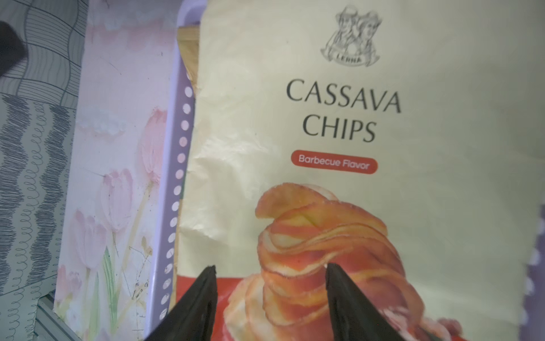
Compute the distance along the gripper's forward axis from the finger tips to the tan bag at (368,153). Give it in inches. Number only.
1.9
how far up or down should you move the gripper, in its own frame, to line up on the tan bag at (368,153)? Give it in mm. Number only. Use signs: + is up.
42
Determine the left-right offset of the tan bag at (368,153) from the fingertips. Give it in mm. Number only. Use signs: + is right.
60
